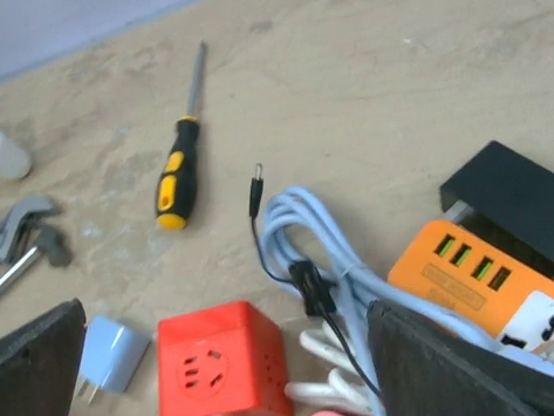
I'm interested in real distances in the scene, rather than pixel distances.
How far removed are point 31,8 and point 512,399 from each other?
2.022 feet

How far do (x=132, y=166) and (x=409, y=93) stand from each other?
0.769 feet

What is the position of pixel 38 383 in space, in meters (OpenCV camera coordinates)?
(-0.053, 0.039, 0.106)

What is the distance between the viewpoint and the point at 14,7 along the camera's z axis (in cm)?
54.5

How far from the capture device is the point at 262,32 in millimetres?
462

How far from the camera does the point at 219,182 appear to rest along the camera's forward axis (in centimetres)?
39.8

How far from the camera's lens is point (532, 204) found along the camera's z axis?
0.916 feet

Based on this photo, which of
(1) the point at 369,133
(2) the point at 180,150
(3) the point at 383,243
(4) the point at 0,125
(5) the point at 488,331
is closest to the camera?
(5) the point at 488,331

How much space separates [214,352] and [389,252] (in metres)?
0.128

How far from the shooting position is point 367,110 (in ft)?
1.257

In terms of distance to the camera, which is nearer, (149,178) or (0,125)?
(149,178)

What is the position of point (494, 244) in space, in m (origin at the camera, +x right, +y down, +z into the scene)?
(0.120, 0.021, 0.293)

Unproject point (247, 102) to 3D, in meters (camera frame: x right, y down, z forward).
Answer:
(-0.026, -0.088, 0.429)

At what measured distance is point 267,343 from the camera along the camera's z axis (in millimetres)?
289

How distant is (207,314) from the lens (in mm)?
280

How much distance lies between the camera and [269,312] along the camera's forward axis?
33.4 centimetres

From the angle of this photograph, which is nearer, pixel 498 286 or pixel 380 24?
pixel 498 286

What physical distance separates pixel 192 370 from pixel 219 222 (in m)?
0.137

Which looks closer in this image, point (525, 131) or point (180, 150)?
point (525, 131)

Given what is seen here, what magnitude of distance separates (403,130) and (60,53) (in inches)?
17.19

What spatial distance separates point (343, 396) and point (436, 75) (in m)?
0.237

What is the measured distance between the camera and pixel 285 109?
1.346 ft

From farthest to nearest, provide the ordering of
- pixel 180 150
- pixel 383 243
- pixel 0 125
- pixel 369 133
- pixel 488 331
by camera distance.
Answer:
pixel 0 125, pixel 180 150, pixel 369 133, pixel 383 243, pixel 488 331
